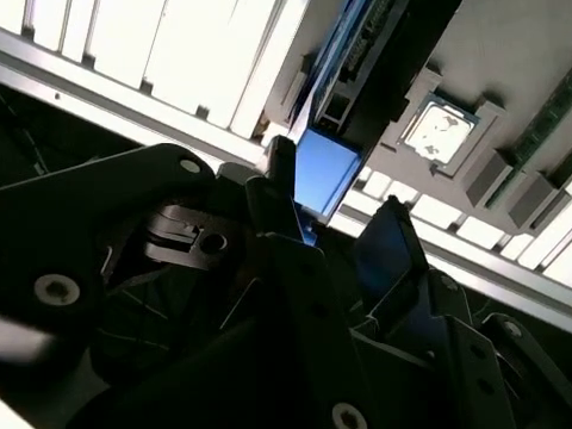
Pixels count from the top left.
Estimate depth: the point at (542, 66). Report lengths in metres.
0.279

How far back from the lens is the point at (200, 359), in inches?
2.9

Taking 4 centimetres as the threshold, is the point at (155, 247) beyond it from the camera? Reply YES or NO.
YES

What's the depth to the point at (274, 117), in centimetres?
31.0

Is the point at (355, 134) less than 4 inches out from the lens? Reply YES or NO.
NO

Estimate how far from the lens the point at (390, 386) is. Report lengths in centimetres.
8.3

